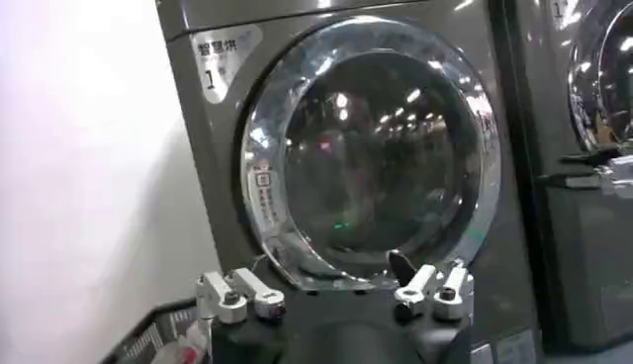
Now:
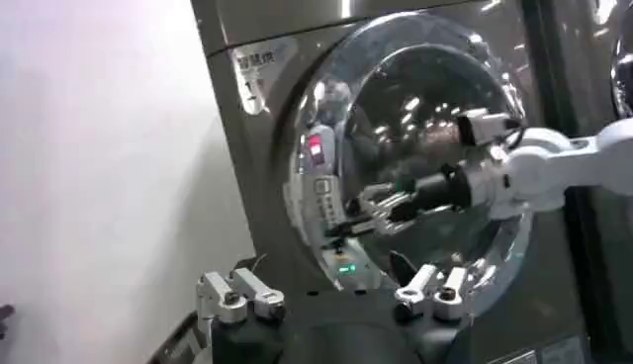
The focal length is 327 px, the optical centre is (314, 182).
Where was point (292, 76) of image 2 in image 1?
[256, 66]
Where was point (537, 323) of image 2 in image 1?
[494, 318]
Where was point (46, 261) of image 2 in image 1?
out of view
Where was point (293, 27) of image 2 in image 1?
[258, 15]
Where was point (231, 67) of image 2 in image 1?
[193, 54]
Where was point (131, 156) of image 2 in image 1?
[92, 145]
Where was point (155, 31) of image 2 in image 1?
[121, 13]
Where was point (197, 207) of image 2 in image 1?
[163, 199]
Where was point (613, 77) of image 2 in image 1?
[570, 83]
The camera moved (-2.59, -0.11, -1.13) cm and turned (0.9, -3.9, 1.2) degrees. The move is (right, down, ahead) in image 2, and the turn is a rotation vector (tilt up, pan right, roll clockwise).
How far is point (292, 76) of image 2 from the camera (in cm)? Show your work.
In image 1: (256, 66)
Lens distortion: small
Without the rotation = (256, 66) rotated by (-0.9, 3.9, -1.2) degrees = (277, 74)
Shift in x = 277 − 292 = -15 px
Pixels from centre = 277 − 314 = -37 px
Depth = (focal length × move right − pixels from centre × move ahead) ÷ shift = (327 × (-2.59) − (-37) × (-1.13)) ÷ (-15) = (-846.93 − 41.81) ÷ (-15) = -888.74 ÷ (-15) = 59.2 cm
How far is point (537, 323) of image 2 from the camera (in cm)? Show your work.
In image 1: (494, 318)
Lens distortion: small
Without the rotation = (494, 318) rotated by (-0.9, 3.9, -1.2) degrees = (529, 326)
Shift in x = 529 − 537 = -8 px, too small to triangulate
Depth ≈ 71.2 cm
